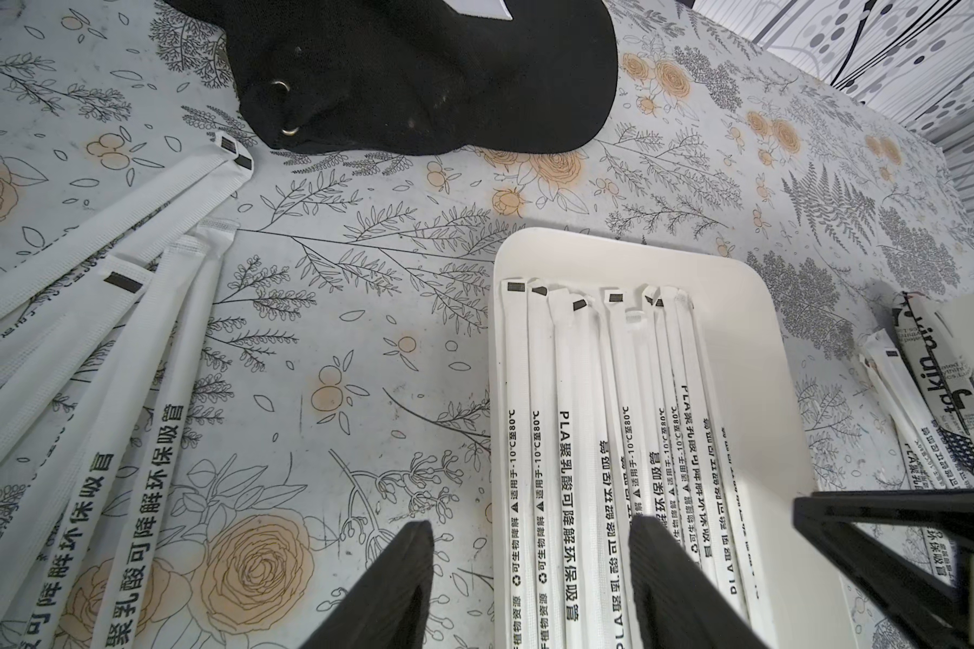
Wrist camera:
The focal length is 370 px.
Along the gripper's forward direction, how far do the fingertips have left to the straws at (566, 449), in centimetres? Around 8.0 centimetres
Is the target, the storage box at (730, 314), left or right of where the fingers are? Right
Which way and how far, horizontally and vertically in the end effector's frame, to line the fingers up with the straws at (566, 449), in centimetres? Right: 2.2 centimetres, down: 5.1 centimetres
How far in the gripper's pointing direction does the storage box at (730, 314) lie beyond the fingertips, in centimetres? Around 16.0 centimetres
